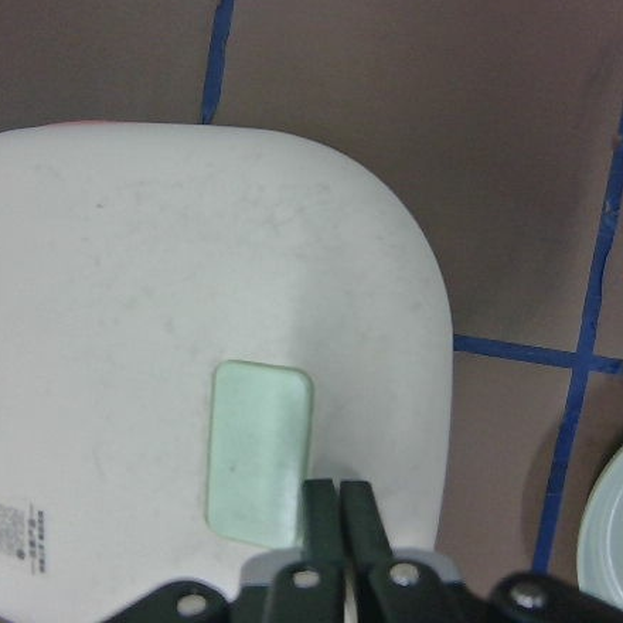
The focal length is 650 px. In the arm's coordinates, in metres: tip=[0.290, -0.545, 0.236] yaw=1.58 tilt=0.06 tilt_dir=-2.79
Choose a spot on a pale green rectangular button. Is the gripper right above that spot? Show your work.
Pale green rectangular button: at (259, 450)
Going straight down, the gripper lands at: (331, 477)
Offset right in the image ≈ -0.021 m
Offset up in the image ≈ 0.008 m
Image right, in the arm's axes = (cos(yaw), sin(yaw)) = (cos(1.58), sin(1.58)) = (-0.009, 1.000)
Image up, in the arm's axes = (-sin(yaw), cos(yaw)) = (-1.000, -0.009)
Move = offset right × image right + offset up × image up = -0.021 × (-0.009, 1.000) + 0.008 × (-1.000, -0.009) = (-0.008, -0.021) m
Target = tip + move = (0.290, -0.545) + (-0.008, -0.021) = (0.282, -0.566) m
Distance to move = √((-0.008)² + (-0.021)²) = 0.022 m
Lined up (within 0.02 m)? 0.022 ≥ 0.02, so no
